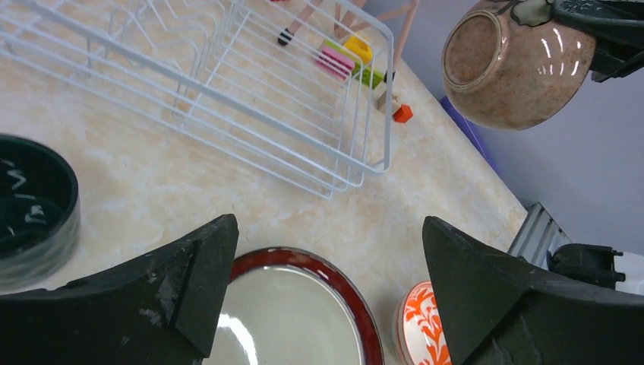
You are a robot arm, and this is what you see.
Straight-line range from the fingertips to the red-rimmed cream plate near (296, 319): 20 cm.
The Euclidean distance from the gripper fingertips to the rack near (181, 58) is 39 cm.
To be in line with the bowl near (39, 182), the fingertips should slide 22 cm left.
